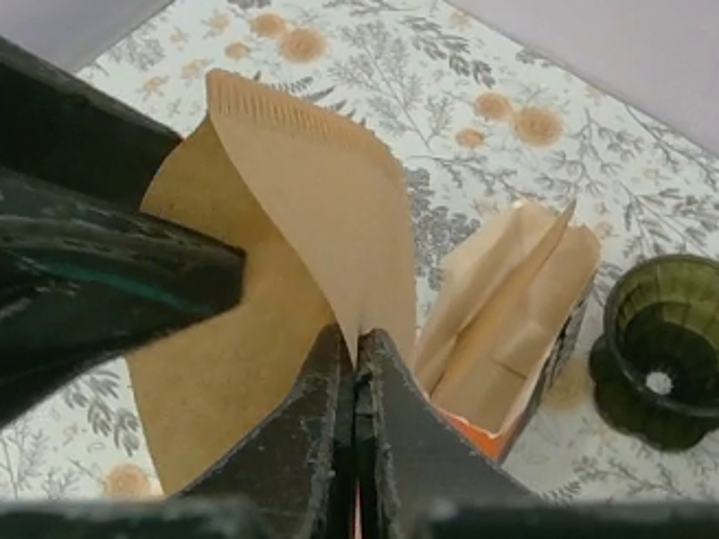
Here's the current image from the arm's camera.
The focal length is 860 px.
From where the picture was taken, pixel column 200, row 360 is about 15.8 centimetres away.
Along the camera's viewing axis, pixel column 700, row 450 is 55.5 centimetres out.
Of the two, pixel column 592, row 97 and pixel column 224, row 279, the farther is pixel column 592, row 97.
